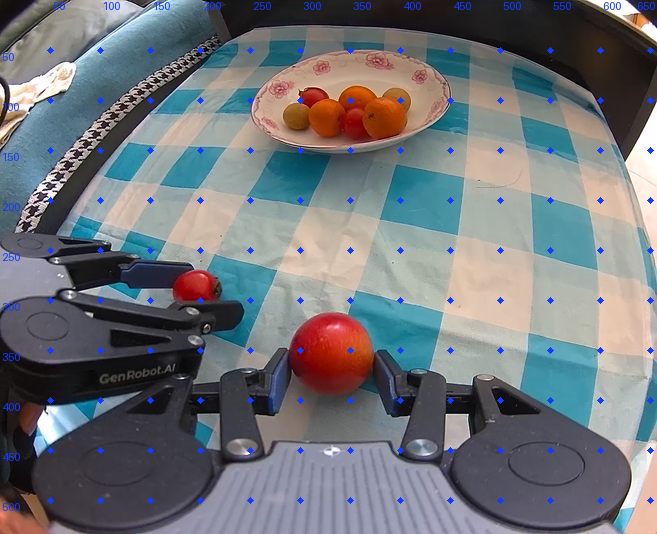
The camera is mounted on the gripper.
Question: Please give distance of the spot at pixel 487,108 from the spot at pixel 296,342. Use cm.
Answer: Approximately 28.9 centimetres.

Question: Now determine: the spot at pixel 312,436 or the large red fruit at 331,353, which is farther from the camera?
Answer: The spot at pixel 312,436.

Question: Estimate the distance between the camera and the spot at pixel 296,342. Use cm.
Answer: Approximately 13.0 centimetres.

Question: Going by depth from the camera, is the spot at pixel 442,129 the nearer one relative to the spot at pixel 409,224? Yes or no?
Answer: No.

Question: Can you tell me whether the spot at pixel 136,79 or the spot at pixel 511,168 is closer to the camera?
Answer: The spot at pixel 511,168.

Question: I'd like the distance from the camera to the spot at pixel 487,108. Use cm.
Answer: Approximately 24.1 centimetres.

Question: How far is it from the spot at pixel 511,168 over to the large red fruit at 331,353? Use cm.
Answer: Approximately 20.9 centimetres.

